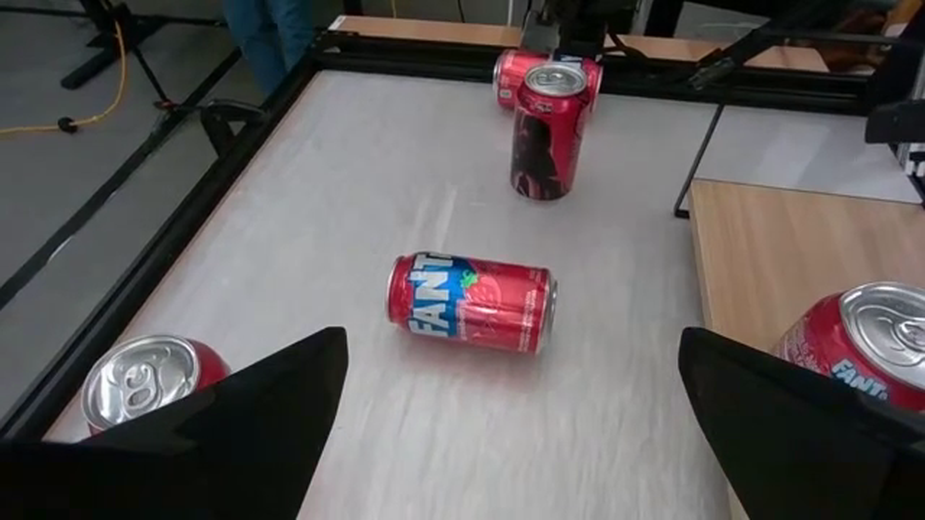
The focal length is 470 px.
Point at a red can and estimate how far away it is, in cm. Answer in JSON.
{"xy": [551, 113], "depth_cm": 39.7}
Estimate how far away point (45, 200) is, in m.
1.699
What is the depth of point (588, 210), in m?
0.474
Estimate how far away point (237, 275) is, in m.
0.425
